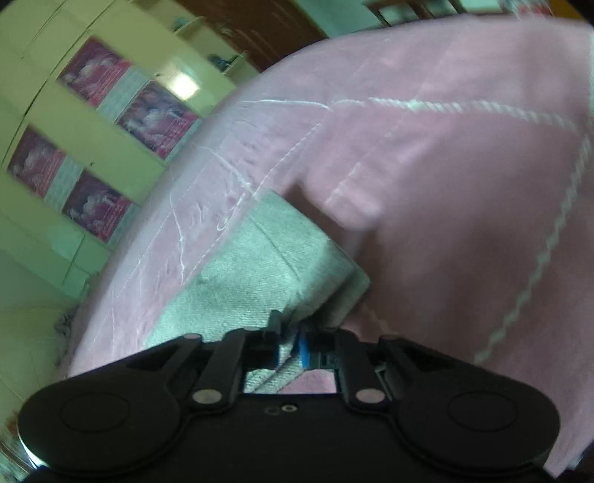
Between point (335, 110) and point (493, 85), the one that comes first in depth is point (493, 85).
Depth-wise, of point (311, 187) and point (122, 196), the nearer is point (311, 187).
Along the camera's viewing axis, point (381, 179) is eight inches out.
The actual distance between point (493, 85) and point (335, 110) is close to eight inches.
